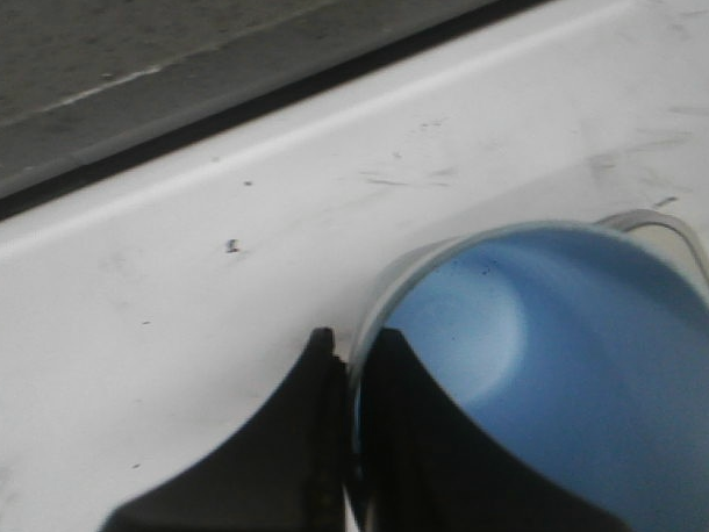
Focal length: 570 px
camera to pixel column 124, row 264 distance pls
(in millimetres) A rough figure will do. Digits only.
302
Between pixel column 286, row 307 and pixel column 650, row 292, which is at greater depth?
pixel column 286, row 307
Which sits in front relative to the camera, pixel column 572, row 505 or pixel column 193, row 163?
pixel column 572, row 505
Tell me the distance from the viewpoint to pixel column 399, row 196. (in millimetres) A rough figure will do. Digits only.
311
How far from the camera would you say pixel column 571, row 171 is, in millimetres? A rough figure will do. Digits only.
313
I want to know how far pixel column 399, row 196 is from pixel column 193, row 163. (in millimetres) A rough figure will do. Digits only.
114
